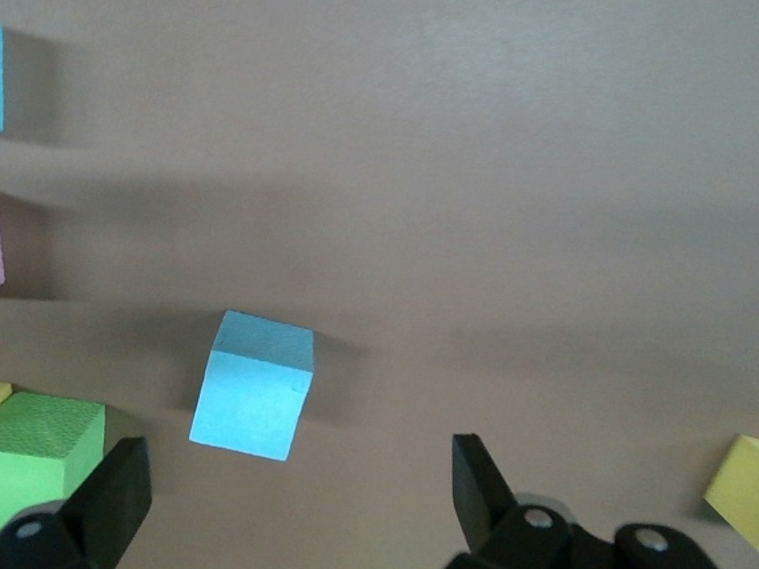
[request] To slide the light blue block at (260, 367) toward the green block at (35, 448), which way should I push it, right or left, from the camera's view?
[A] right
[B] left
[reply] [B]
[request] With y measured upward from the image's bottom edge, which of the yellow block at (734, 491) or the light blue block at (260, 367) comes first when sorting by y descending?
[A] the yellow block
[B] the light blue block
[reply] [B]
[request] To line the yellow block at (734, 491) up vertically with the green block at (35, 448) in the picture, must the yellow block at (734, 491) slide to the right?
[A] yes
[B] no
[reply] [B]
[request] Which way should a virtual pan shift the view, left or right, so that the yellow block at (734, 491) drifts toward the centre?
[A] left
[B] right
[reply] [B]
